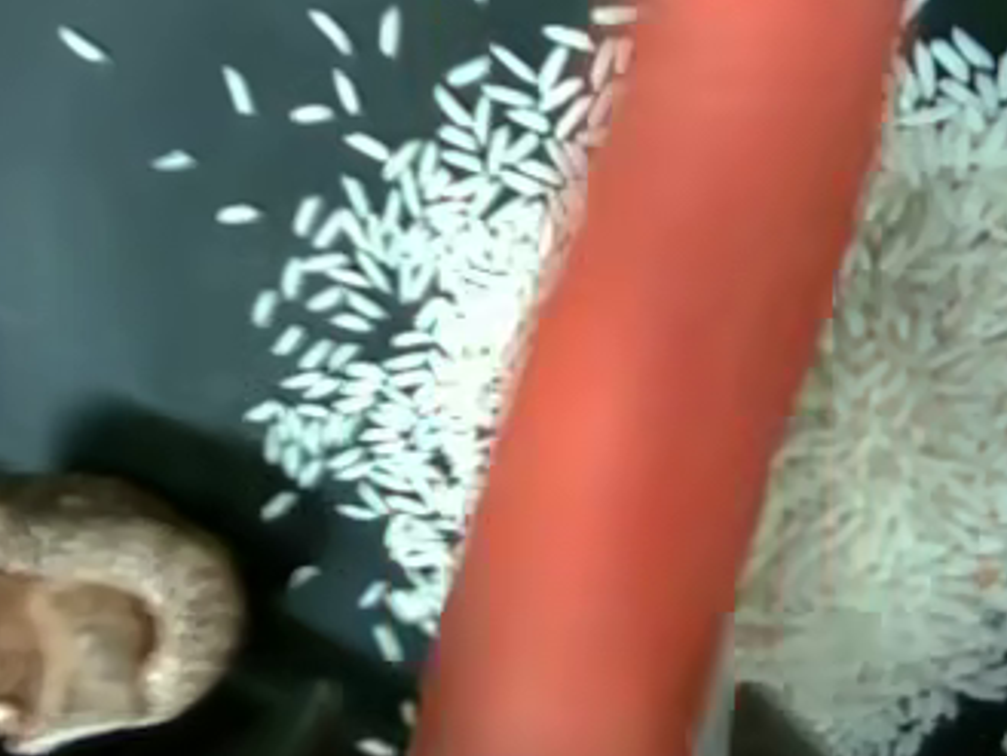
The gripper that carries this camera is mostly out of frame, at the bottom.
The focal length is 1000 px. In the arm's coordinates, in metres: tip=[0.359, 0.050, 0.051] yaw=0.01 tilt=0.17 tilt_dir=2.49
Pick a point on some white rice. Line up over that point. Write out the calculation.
White rice: pixel (999, 381)
Going straight down, the gripper lands at: (552, 627)
Error right in the picture ~ 0.056 m
Error up in the picture ~ 0.018 m
Picture right, in the arm's axes = (cos(yaw), sin(yaw)) = (cos(0.01), sin(0.01)) = (1.000, 0.010)
Picture up, in the arm's axes = (-sin(yaw), cos(yaw)) = (-0.010, 1.000)
Move = error right * picture right + error up * picture up = 0.056 * (1.000, 0.010) + 0.018 * (-0.010, 1.000) = (0.056, 0.019) m
Goal = tip + move = (0.359, 0.050) + (0.056, 0.019) = (0.415, 0.069) m
Length of the move = sqrt(0.056**2 + 0.019**2) = 0.059 m
Lined up before moving (within 0.02 m)? 0.059 >= 0.02, so no
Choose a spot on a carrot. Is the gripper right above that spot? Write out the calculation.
Carrot: pixel (628, 381)
Going straight down, the gripper lands at: (552, 627)
Error right in the picture ~ 0.007 m
Error up in the picture ~ 0.027 m
Picture right, in the arm's axes = (cos(yaw), sin(yaw)) = (cos(0.01), sin(0.01)) = (1.000, 0.010)
Picture up, in the arm's axes = (-sin(yaw), cos(yaw)) = (-0.010, 1.000)
Move = error right * picture right + error up * picture up = 0.007 * (1.000, 0.010) + 0.027 * (-0.010, 1.000) = (0.007, 0.027) m
Goal = tip + move = (0.359, 0.050) + (0.007, 0.027) = (0.366, 0.077) m
Length of the move = sqrt(0.007**2 + 0.027**2) = 0.028 m
Lined up (within 0.02 m)? 0.028 >= 0.02, so no
